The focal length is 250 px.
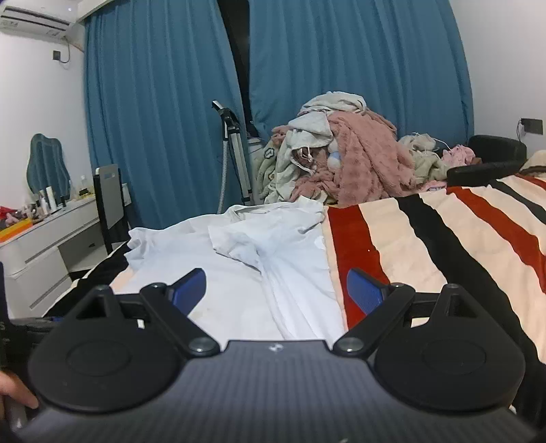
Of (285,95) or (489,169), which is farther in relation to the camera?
(285,95)

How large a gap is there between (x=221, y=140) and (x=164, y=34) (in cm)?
98.3

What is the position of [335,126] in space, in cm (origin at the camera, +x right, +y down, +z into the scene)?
(28.3, -41.2, 116.3)

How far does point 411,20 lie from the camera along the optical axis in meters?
1.307

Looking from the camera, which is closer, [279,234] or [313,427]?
[313,427]

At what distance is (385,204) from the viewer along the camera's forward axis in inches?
26.46

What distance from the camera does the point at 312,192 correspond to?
4.152 ft

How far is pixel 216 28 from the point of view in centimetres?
142.3

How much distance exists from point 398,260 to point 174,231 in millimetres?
580

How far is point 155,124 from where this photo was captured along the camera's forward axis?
163.2 cm

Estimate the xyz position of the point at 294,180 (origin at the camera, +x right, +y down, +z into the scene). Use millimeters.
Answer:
(92, -163, 1322)

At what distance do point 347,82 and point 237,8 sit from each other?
3.308ft

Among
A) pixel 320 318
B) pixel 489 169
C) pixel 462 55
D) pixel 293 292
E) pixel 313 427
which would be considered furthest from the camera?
pixel 462 55

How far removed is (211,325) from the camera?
0.355m

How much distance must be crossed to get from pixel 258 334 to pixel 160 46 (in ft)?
6.481

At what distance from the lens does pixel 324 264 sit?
469mm

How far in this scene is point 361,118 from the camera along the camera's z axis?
119.6 centimetres

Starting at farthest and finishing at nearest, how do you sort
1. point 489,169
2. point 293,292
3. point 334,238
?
point 489,169, point 334,238, point 293,292

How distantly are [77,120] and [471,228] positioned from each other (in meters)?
2.473

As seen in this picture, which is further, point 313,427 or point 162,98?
point 162,98

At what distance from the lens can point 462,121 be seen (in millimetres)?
1537

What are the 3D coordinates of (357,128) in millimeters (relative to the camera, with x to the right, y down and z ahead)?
(385, -401, 1132)

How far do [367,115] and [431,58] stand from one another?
36.84 inches
